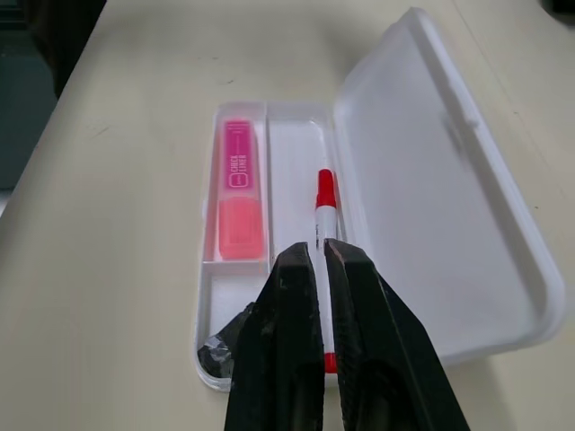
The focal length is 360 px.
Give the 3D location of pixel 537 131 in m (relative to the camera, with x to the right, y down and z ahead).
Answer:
(0.220, -0.074, 0.303)

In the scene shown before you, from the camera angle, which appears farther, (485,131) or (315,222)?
(315,222)

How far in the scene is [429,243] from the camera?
166mm

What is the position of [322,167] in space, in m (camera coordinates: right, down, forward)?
(0.029, -0.036, 0.260)

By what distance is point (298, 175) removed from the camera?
0.25m

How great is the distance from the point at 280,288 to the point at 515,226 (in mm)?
103

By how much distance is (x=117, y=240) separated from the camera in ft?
0.73

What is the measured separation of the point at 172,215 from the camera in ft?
0.77

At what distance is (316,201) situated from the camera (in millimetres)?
239

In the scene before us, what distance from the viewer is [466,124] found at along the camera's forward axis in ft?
0.51

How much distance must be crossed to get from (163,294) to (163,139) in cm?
12.8

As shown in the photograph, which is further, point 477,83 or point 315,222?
point 477,83

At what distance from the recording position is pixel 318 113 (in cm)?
29.3

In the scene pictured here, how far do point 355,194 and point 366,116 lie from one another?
0.06 m

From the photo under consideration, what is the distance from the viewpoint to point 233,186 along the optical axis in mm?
239

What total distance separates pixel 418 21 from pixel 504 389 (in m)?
0.21

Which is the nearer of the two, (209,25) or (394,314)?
(394,314)

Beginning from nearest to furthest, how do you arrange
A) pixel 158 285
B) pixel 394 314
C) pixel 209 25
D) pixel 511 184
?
1. pixel 394 314
2. pixel 511 184
3. pixel 158 285
4. pixel 209 25

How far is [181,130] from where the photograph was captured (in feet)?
0.92

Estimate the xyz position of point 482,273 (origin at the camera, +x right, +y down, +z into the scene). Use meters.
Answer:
(0.078, 0.023, 0.138)

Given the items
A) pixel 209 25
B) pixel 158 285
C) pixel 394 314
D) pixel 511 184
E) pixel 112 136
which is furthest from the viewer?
pixel 209 25

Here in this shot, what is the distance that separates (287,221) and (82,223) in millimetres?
134

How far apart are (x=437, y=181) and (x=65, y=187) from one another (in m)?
0.24
